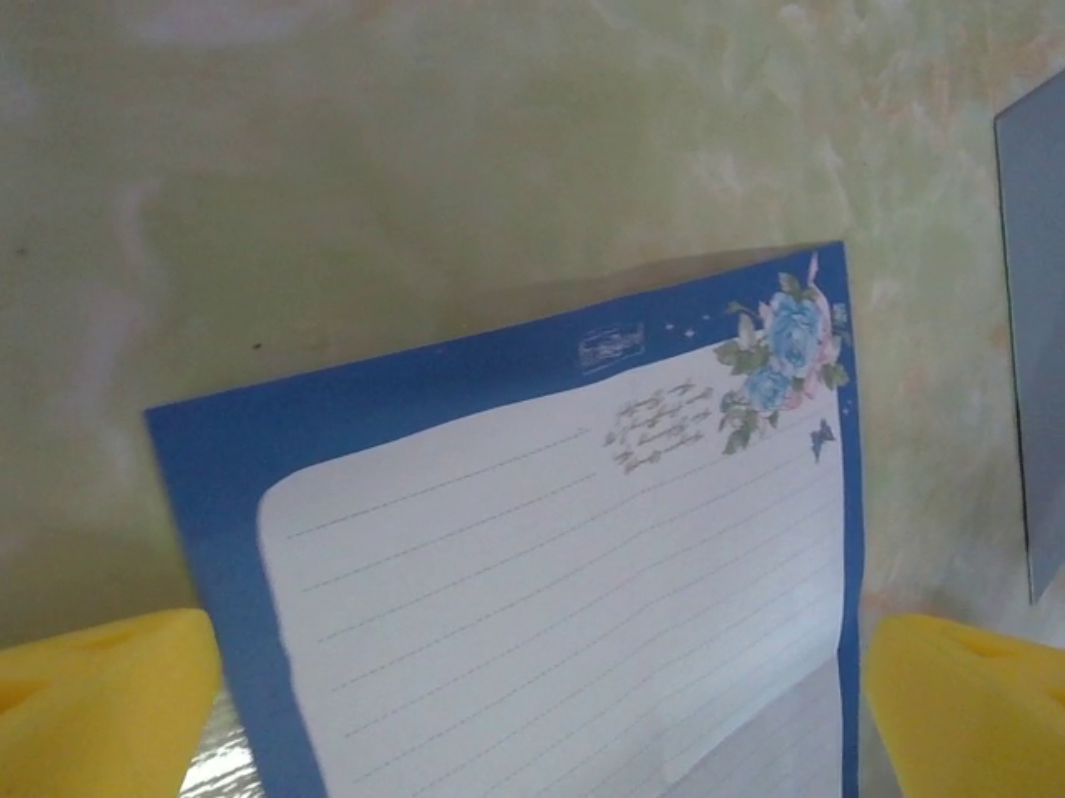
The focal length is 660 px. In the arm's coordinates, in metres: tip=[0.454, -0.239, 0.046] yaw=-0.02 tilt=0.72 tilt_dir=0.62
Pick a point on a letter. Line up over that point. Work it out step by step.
Letter: at (566, 566)
Spot straight below the gripper: (447, 546)
Error right in the picture ≈ 0.027 m
Error up in the picture ≈ -0.009 m
Picture right, in the arm's axes = (cos(yaw), sin(yaw)) = (cos(-0.02), sin(-0.02)) = (1.000, -0.020)
Picture up, in the arm's axes = (-sin(yaw), cos(yaw)) = (0.020, 1.000)
Move = error right × picture right + error up × picture up = 0.027 × (1.000, -0.020) + (-0.009) × (0.020, 1.000) = (0.027, -0.010) m
Target = tip + move = (0.454, -0.239) + (0.027, -0.010) = (0.481, -0.249) m
Distance to move = √(0.027² + (-0.010)²) = 0.029 m
Lined up already (within 0.02 m)? 0.029 ≥ 0.02, so no
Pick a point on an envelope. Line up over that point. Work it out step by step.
Envelope: at (1035, 333)
Spot straight below the gripper: (447, 546)
Error right in the picture ≈ 0.260 m
Error up in the picture ≈ 0.040 m
Picture right, in the arm's axes = (cos(yaw), sin(yaw)) = (cos(-0.02), sin(-0.02)) = (1.000, -0.020)
Picture up, in the arm's axes = (-sin(yaw), cos(yaw)) = (0.020, 1.000)
Move = error right × picture right + error up × picture up = 0.260 × (1.000, -0.020) + 0.040 × (0.020, 1.000) = (0.261, 0.035) m
Target = tip + move = (0.454, -0.239) + (0.261, 0.035) = (0.715, -0.204) m
Distance to move = √(0.261² + 0.035²) = 0.263 m
Lined up already (within 0.02 m)? 0.263 ≥ 0.02, so no
